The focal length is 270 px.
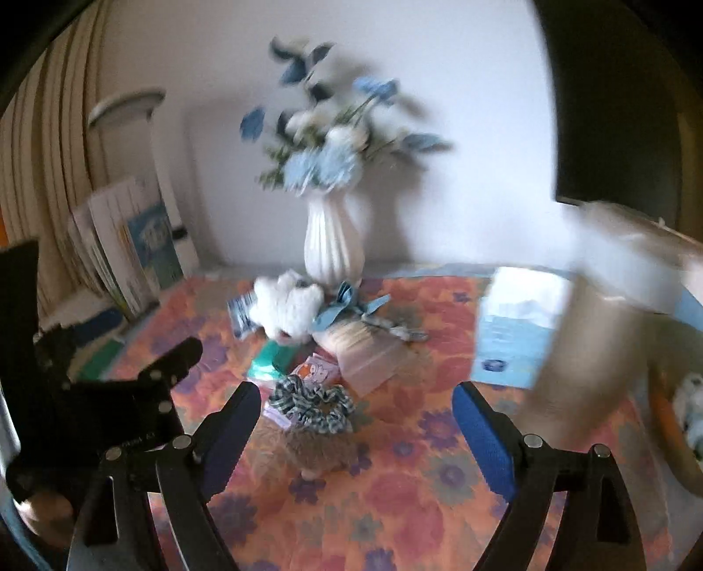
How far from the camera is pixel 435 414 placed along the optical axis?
0.231 m

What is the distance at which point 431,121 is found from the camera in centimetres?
34.8

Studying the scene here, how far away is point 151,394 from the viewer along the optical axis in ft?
0.343

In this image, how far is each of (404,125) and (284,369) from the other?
406 mm

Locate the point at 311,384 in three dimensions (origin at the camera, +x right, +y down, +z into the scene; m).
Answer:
(-0.041, 0.070, 0.253)

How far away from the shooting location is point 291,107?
36.8cm

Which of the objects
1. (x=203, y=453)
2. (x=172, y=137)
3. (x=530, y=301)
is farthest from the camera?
(x=172, y=137)

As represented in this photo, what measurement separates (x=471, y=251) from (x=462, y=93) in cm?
29.2

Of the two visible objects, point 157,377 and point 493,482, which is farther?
point 157,377

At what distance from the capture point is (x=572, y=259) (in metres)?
0.412

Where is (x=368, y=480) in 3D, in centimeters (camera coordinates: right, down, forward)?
(1.1, 13.4, 18.6)

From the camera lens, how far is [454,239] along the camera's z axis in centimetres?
45.9

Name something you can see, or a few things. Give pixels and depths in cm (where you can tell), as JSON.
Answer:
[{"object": "pale cylinder", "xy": [585, 374]}, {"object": "blue cloth bow", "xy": [347, 303], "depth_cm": 30.2}, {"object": "white fluffy plush", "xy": [288, 308], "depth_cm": 31.6}, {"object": "tissue box", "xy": [519, 330], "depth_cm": 21.8}, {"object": "pink pouch", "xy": [374, 356], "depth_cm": 28.3}, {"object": "checked scrunchie", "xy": [312, 402], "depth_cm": 21.9}]

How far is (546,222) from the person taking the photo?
1.283 feet

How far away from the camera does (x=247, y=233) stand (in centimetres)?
53.2

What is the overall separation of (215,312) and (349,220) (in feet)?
0.888

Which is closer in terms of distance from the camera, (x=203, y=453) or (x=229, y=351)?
(x=203, y=453)

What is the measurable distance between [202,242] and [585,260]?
2.825ft
